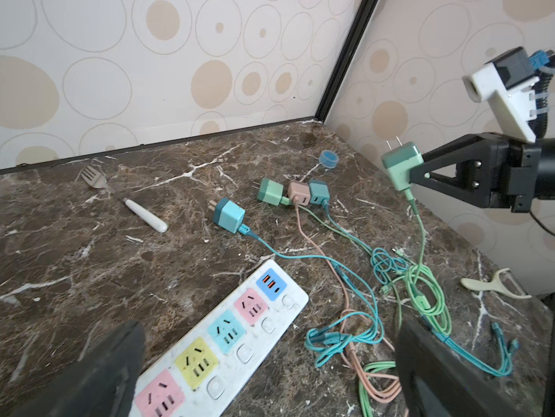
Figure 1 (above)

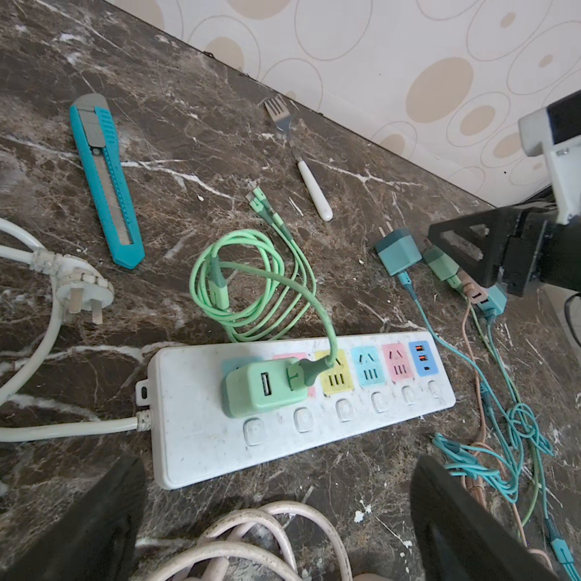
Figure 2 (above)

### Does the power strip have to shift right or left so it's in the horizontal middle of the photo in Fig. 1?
right

